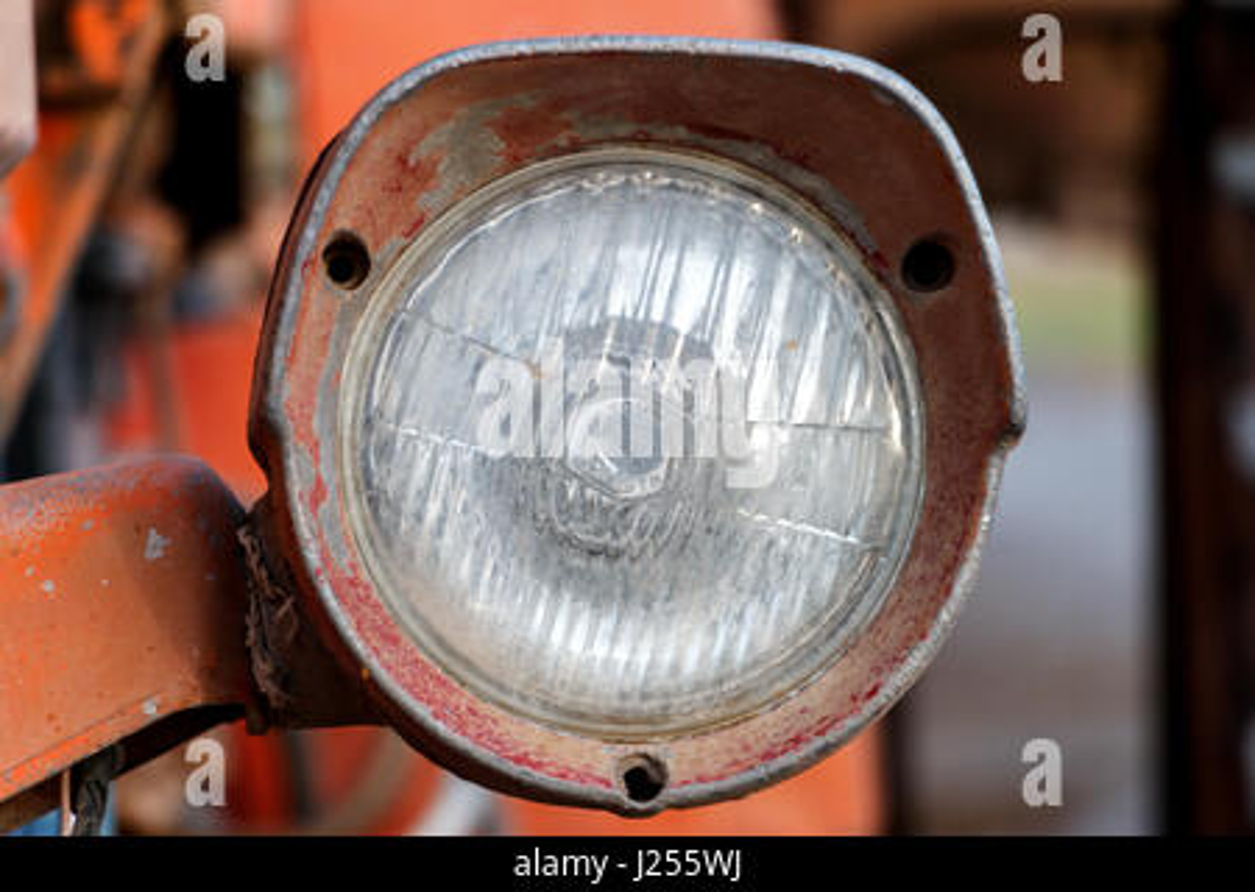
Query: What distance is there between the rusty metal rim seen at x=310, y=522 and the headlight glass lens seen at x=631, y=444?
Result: About 2.8 inches
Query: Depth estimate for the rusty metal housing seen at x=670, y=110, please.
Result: About 20.5 inches
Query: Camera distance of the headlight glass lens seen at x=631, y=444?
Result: About 20.3 inches
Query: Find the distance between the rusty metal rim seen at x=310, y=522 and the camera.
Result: About 19.3 inches
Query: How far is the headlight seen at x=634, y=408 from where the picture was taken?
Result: About 20.3 inches
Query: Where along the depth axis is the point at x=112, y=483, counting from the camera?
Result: About 21.6 inches
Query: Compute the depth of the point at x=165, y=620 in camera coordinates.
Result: About 21.2 inches
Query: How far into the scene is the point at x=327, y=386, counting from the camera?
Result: About 19.8 inches
